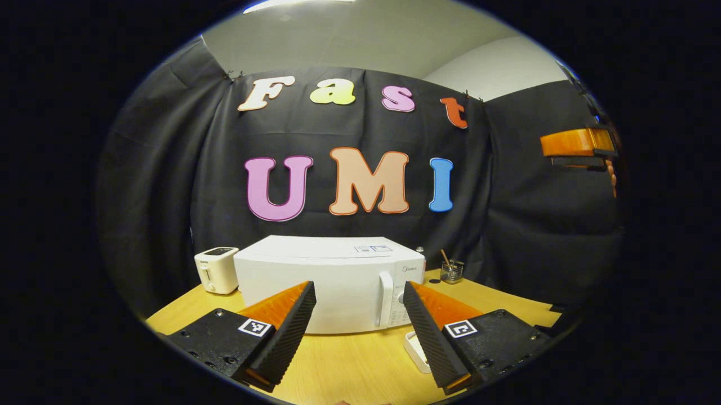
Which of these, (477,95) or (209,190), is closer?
(209,190)

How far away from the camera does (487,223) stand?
83.0cm

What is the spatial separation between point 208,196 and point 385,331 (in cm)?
91.0

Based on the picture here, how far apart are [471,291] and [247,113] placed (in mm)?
1338

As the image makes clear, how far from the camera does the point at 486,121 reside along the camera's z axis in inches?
33.32

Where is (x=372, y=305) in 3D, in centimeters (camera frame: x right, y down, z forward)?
(2.6, 24.1, 33.1)

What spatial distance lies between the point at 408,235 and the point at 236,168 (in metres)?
0.84

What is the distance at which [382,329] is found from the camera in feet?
1.11

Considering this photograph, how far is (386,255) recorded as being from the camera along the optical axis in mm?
369

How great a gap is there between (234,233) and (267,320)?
766 millimetres

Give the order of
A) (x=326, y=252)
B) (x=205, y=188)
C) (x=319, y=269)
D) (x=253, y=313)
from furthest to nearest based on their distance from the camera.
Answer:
(x=205, y=188) > (x=326, y=252) > (x=319, y=269) > (x=253, y=313)

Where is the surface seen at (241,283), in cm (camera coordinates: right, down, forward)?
(-24.1, 18.0, 27.8)

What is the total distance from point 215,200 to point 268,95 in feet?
2.19

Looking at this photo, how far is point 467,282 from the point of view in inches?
23.62

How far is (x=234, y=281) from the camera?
1.672 feet

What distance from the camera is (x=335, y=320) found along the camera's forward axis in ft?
1.04

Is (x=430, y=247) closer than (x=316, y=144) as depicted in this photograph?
No

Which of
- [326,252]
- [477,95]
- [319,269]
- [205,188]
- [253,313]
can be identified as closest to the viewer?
[253,313]

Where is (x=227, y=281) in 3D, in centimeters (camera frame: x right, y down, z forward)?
(-47.4, 30.8, 46.3)

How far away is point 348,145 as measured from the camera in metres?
0.71

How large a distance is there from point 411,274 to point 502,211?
76.0cm

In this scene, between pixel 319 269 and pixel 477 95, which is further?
pixel 477 95

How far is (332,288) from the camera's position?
316 millimetres
